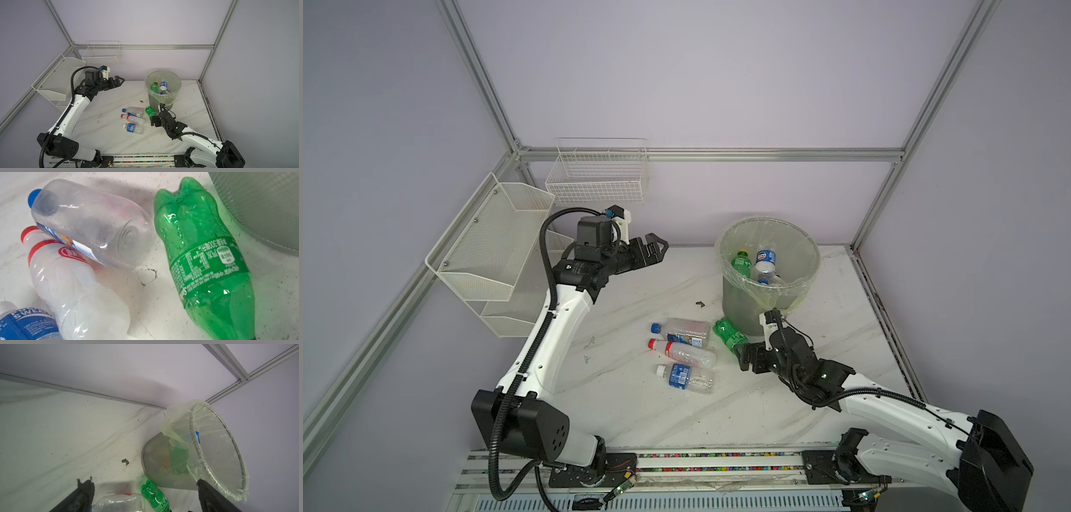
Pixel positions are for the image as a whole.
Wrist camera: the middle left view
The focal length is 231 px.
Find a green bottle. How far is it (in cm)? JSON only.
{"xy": [207, 268], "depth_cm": 16.6}
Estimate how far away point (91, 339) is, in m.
0.183
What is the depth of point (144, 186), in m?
0.298
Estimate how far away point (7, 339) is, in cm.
20.5
